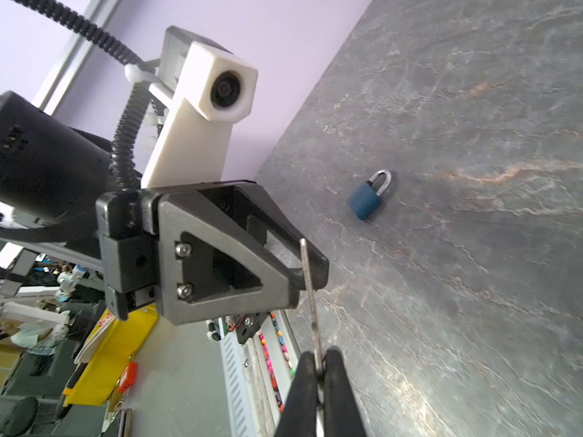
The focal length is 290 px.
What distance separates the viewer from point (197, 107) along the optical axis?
5.88 inches

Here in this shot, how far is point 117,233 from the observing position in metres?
0.153

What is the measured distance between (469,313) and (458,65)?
276mm

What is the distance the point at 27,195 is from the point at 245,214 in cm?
12.1

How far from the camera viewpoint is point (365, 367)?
0.875 ft

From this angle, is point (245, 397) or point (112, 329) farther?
point (112, 329)

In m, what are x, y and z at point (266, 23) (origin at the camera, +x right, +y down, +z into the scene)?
(-0.051, -0.394, 0.605)

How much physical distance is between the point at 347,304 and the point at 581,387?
7.53 inches

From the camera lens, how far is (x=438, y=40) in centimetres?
37.2

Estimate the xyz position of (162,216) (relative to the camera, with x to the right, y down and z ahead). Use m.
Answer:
(-0.063, -0.001, 0.149)

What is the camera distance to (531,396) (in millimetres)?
169

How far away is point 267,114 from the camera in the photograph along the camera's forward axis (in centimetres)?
67.5

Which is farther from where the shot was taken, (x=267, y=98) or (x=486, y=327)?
(x=267, y=98)

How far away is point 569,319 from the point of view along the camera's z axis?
0.167 m

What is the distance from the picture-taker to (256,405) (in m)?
0.359

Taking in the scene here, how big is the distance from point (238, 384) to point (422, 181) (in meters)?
0.343

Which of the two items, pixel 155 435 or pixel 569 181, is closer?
pixel 569 181

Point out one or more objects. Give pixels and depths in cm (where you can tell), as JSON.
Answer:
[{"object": "small blue padlock", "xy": [367, 198], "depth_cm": 33.4}, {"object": "small silver key", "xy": [309, 295]}]
